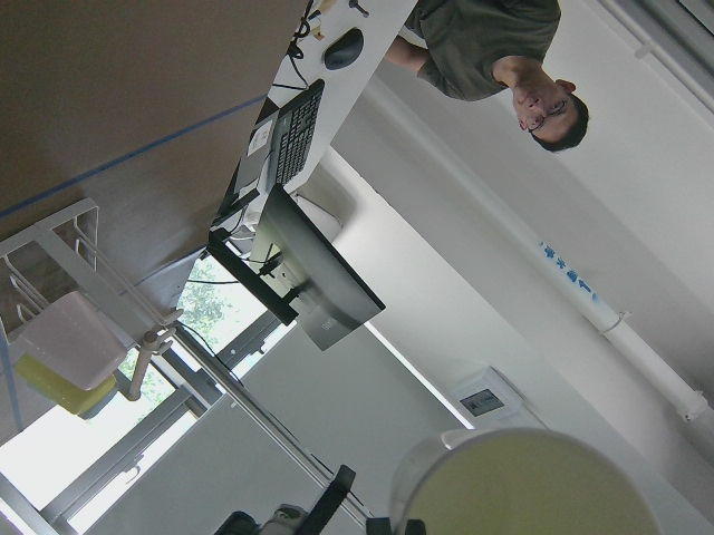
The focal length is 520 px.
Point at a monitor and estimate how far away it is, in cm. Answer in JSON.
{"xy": [298, 273], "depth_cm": 113.7}
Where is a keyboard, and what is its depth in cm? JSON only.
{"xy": [293, 130], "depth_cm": 120.8}
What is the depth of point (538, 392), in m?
2.467
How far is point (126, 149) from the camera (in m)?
0.560
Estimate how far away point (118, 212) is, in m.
0.658
